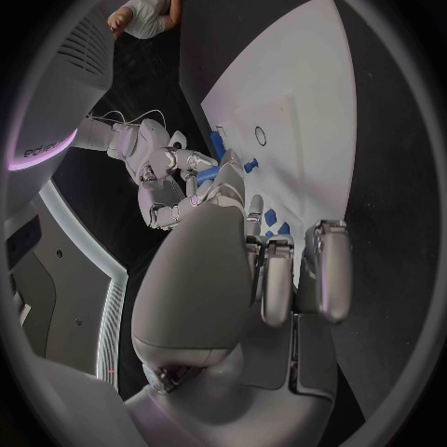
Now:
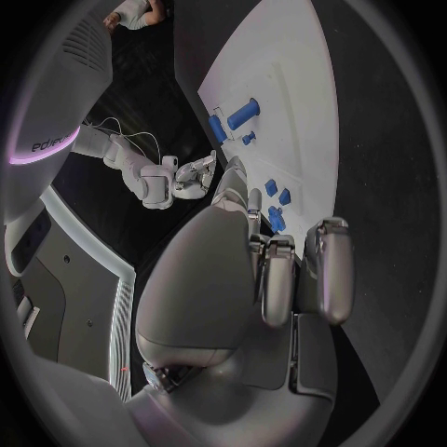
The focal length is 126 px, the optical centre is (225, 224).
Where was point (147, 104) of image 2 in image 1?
[150, 107]
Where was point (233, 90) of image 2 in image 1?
[238, 113]
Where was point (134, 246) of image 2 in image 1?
[128, 248]
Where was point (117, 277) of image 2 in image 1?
[109, 278]
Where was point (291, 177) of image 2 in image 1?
[293, 214]
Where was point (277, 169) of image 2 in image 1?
[279, 202]
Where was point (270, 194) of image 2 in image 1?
[269, 223]
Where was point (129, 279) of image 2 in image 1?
[121, 281]
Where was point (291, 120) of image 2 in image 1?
[299, 160]
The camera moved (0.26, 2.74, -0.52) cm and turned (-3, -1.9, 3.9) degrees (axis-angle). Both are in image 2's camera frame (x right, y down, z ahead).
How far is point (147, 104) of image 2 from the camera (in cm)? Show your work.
Match in image 1: (150, 107)
Lens distortion: too large to triangulate
Estimated depth ≈ 65.7 cm
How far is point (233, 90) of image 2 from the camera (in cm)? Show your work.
Match in image 1: (238, 113)
Lens distortion: too large to triangulate
Estimated depth ≈ 15.1 cm
